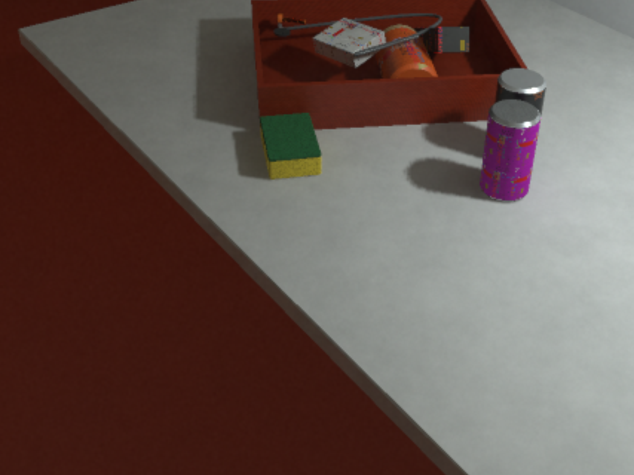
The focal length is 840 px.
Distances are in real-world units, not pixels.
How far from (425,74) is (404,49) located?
0.059 metres

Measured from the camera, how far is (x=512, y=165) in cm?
105.1

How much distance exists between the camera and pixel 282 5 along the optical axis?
1.413 m

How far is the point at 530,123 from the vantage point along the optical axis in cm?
101.7

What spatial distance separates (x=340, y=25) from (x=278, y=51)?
155 mm

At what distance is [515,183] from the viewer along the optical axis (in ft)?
3.508

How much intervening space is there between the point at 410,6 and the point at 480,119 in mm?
302

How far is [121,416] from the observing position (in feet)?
6.042

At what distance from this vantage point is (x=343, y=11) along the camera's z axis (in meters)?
1.428

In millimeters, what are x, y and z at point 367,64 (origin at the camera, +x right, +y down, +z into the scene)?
(84, -288, 1383)

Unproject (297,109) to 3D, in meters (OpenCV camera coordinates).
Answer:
(-0.027, -0.185, 1.208)

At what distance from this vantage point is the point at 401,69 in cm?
122.0

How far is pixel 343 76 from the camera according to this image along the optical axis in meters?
1.352
